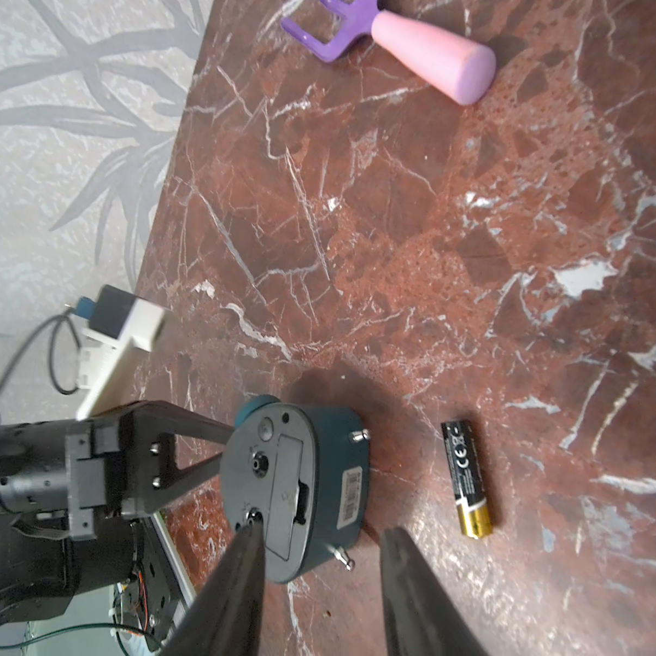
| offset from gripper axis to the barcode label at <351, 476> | Right by 1.7 centimeters and down by 7.3 centimeters. |
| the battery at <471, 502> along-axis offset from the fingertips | 5.7 centimeters. |
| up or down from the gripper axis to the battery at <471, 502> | Down. |
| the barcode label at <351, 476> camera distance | 20.7 centimeters. |
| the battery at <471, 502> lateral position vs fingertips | Right by 6.9 centimeters. |
